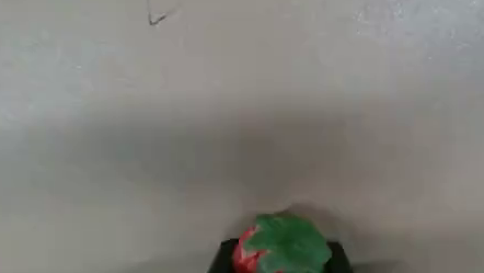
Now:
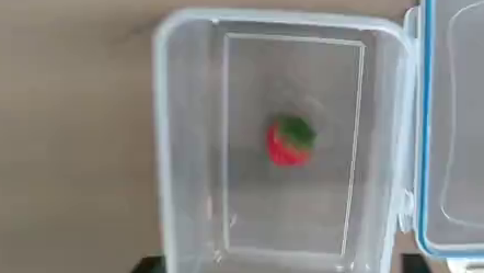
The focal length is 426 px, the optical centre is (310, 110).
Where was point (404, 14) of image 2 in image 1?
out of view
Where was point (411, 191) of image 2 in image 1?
out of view
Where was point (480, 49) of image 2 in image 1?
out of view
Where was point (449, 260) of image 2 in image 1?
out of view
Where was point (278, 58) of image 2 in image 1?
out of view
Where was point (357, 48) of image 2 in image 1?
out of view
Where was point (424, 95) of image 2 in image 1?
out of view
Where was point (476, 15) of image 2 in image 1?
out of view
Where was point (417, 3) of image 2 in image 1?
out of view
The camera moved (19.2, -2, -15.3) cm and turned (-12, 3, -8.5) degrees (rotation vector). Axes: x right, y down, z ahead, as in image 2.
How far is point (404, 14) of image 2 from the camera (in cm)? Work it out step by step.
In image 1: out of view, so can't triangulate
Depth ≈ 27.3 cm
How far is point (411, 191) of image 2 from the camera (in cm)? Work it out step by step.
In image 1: out of view, so can't triangulate
Depth ≈ 29.8 cm
